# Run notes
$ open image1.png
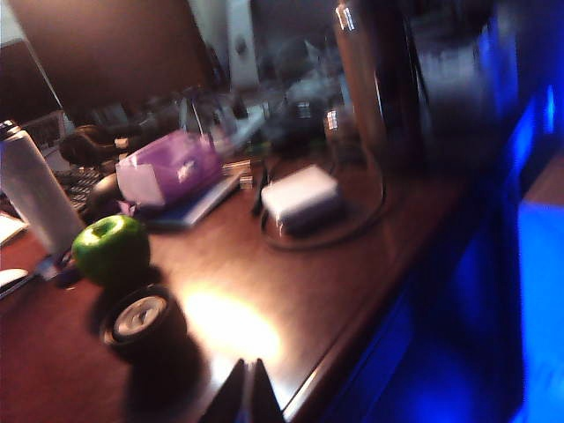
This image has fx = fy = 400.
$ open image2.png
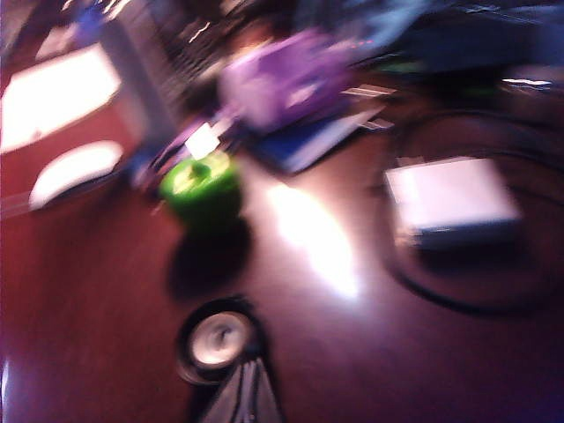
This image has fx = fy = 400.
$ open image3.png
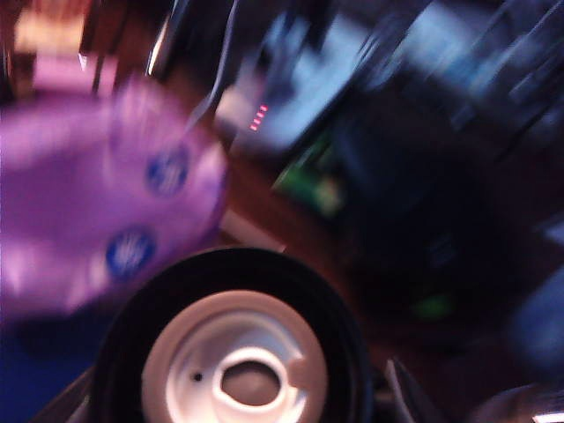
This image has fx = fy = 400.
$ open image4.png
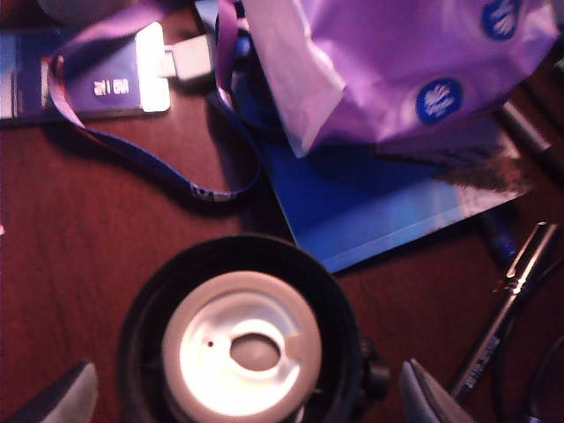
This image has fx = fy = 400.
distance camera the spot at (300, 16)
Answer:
16.5 cm
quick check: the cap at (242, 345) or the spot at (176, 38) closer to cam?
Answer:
the cap at (242, 345)
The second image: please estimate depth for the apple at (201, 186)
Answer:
35.8 cm
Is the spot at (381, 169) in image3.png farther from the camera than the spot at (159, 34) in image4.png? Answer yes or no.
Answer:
yes
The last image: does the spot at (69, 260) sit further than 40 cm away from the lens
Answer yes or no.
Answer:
no
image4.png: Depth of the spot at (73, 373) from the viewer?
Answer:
8.8 cm
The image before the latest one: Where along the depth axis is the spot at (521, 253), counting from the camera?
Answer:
30.5 cm
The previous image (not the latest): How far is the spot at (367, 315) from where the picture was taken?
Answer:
27.5 cm
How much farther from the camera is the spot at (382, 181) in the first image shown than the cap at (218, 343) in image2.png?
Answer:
20.1 cm
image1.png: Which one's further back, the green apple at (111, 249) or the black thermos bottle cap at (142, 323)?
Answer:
the green apple
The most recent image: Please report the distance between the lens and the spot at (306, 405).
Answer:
10.2 cm
